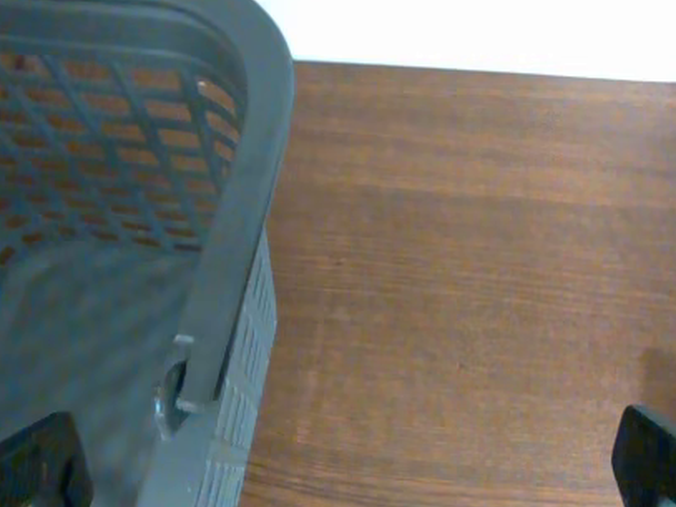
What is the depth value of the grey basket seen at (9, 183)? Round it. Spell it out.
Thirty-nine centimetres.
How far across, left or right, is the grey basket seen at (9, 183) from the jaws? Round it. Spell it out.
Left: twenty-five centimetres.
